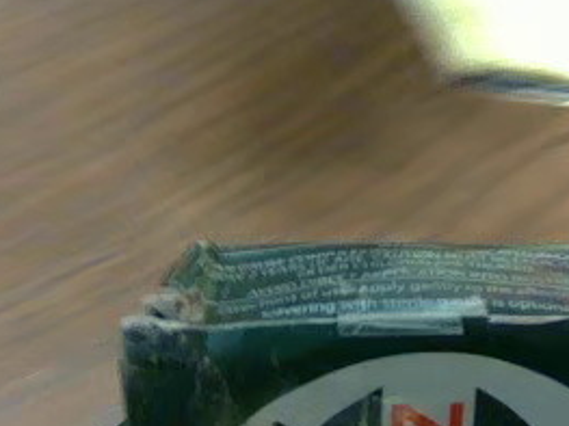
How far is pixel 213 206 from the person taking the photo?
221mm

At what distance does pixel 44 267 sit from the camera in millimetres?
220

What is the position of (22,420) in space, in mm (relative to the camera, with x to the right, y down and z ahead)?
(-73, 59, 214)

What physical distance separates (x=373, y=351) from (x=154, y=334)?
0.069 ft

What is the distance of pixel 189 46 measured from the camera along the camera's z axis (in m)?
0.228

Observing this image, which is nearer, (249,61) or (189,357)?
(189,357)

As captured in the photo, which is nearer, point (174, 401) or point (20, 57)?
point (174, 401)

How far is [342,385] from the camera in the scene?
0.069 metres

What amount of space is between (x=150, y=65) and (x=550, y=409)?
18.5cm

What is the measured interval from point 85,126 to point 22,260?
44 millimetres

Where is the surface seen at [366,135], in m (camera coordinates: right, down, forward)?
(0.027, -0.025, 0.223)

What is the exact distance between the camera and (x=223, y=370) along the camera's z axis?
7.0 cm

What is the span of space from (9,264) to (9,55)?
0.210 ft

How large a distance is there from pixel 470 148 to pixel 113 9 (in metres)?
0.121

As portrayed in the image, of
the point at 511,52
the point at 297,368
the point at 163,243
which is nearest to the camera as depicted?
the point at 297,368

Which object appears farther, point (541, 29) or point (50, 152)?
point (50, 152)

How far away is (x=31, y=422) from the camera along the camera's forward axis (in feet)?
0.701

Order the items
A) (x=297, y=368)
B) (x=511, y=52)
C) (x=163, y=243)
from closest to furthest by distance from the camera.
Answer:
(x=297, y=368) < (x=511, y=52) < (x=163, y=243)

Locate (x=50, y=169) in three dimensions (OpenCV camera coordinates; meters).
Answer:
(-0.068, -0.013, 0.223)

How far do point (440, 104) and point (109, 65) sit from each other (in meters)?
0.105

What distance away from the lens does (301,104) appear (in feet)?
0.737

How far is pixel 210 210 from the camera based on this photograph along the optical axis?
0.221m

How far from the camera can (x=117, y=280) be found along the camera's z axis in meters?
0.219
